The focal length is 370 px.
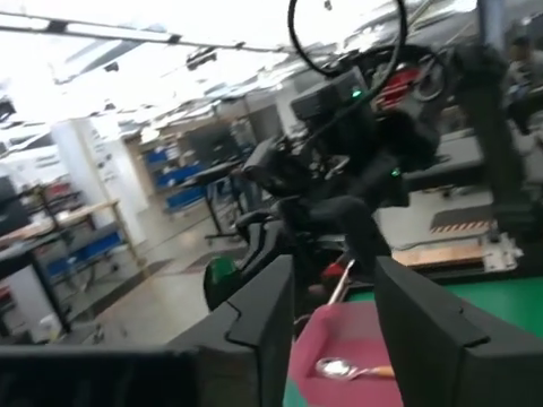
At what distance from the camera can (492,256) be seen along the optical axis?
2.247 feet

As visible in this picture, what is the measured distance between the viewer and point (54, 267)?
11.182 feet

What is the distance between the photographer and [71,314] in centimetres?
341.5

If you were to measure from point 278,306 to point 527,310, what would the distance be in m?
0.624

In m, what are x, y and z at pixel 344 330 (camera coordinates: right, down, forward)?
(0.128, 0.223, 0.630)

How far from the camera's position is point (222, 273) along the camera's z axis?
282mm

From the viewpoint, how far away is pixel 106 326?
337.0cm

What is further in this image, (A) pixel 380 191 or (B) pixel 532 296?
(B) pixel 532 296

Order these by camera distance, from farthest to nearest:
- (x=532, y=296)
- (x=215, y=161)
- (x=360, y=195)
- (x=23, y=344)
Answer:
1. (x=215, y=161)
2. (x=23, y=344)
3. (x=532, y=296)
4. (x=360, y=195)

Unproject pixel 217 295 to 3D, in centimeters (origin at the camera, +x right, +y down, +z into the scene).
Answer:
(-3.9, 6.9, 27.7)

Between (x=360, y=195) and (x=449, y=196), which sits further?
(x=449, y=196)

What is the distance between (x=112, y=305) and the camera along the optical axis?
12.655ft

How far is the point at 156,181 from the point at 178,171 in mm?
372

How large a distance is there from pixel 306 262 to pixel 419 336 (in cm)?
20.7

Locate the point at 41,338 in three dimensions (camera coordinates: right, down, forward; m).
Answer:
(-1.847, 1.091, 3.079)

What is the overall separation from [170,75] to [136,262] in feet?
8.923

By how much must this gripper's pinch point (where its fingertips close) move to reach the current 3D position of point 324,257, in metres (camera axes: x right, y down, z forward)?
(0.022, 0.022, 0.174)

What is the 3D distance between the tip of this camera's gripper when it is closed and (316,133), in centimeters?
23.0

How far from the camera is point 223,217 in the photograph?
5.092 m

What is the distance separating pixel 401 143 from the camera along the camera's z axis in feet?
1.147

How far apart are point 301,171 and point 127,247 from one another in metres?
4.961

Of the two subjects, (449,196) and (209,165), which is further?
(209,165)

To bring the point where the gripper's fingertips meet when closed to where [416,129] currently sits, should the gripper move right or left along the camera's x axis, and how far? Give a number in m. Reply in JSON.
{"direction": "right", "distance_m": 0.121}

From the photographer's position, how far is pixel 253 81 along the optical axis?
545.8 cm

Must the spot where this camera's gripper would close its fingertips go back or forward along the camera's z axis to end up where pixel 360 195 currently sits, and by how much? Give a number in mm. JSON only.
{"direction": "forward", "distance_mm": 214}

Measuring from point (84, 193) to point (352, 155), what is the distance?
5406 mm

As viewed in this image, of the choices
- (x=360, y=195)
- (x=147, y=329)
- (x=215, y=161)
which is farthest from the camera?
(x=215, y=161)
